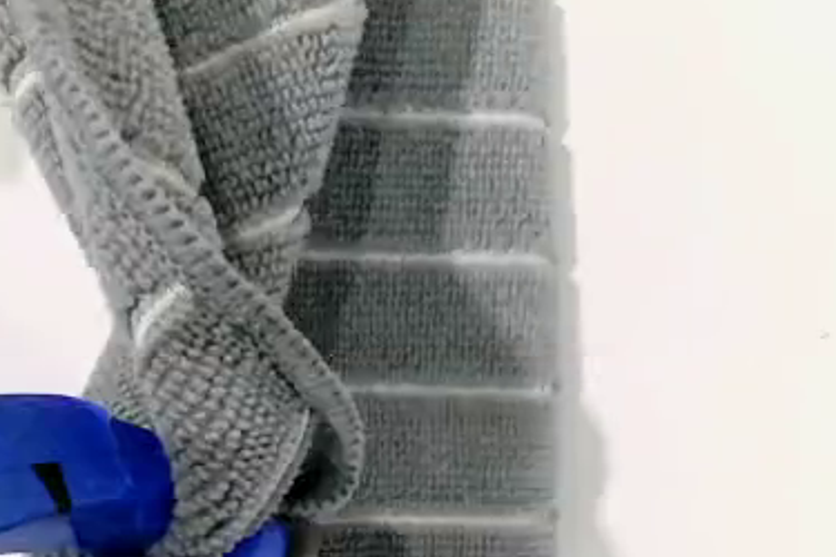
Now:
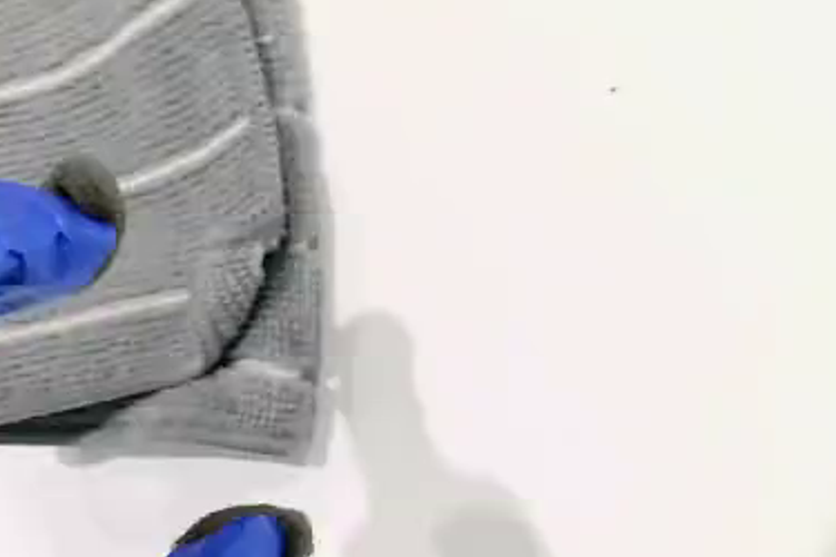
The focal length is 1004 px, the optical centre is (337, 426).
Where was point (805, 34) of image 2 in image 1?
out of view
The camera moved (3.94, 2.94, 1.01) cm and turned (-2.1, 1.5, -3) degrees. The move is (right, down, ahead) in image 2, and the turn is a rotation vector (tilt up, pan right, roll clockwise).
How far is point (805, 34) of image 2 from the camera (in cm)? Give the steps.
Same point in image 1: out of view, so can't triangulate
Depth ≈ 14.9 cm
